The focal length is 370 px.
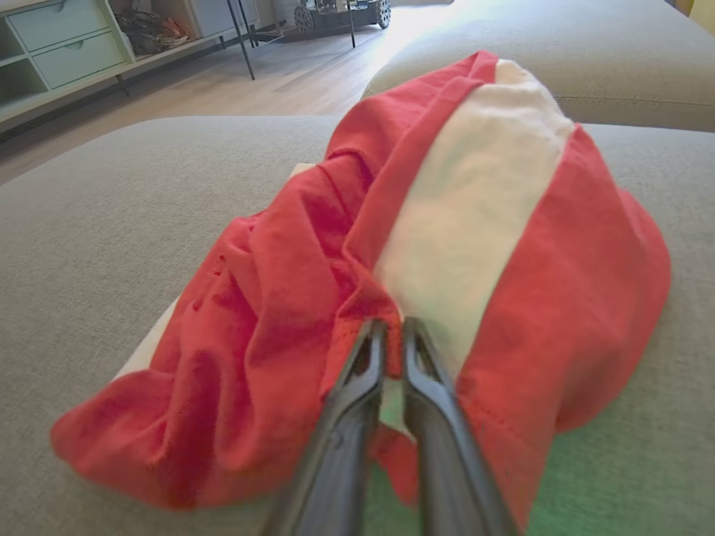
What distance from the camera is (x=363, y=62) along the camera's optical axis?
1832 mm

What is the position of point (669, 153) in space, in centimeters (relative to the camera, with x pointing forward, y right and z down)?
(22.6, 20.7, -7.6)

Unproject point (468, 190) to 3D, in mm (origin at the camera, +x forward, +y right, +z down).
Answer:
(104, 32, -22)

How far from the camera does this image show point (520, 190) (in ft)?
0.343

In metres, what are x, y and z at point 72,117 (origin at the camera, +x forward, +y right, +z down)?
(1.906, -1.418, -0.753)

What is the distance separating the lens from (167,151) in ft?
1.218

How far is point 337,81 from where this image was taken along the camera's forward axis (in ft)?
5.462

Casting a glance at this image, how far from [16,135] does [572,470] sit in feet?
8.378

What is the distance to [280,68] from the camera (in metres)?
1.984

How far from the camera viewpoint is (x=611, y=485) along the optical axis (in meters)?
0.098

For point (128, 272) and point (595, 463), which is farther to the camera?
point (128, 272)

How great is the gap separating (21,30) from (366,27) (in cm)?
181.5

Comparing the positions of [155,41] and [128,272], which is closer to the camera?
[128,272]

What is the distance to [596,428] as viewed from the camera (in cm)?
11.0

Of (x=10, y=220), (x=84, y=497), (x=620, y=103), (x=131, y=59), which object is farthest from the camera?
(x=131, y=59)

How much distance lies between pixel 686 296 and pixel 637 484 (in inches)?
3.40

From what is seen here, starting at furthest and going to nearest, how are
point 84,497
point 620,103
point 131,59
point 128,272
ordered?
point 131,59, point 620,103, point 128,272, point 84,497

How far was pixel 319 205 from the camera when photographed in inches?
4.77

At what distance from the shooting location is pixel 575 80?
0.433m

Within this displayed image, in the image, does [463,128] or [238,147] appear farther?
[238,147]

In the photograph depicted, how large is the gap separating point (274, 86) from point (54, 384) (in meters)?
1.831

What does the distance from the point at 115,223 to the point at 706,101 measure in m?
0.601

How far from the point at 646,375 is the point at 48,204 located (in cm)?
41.8
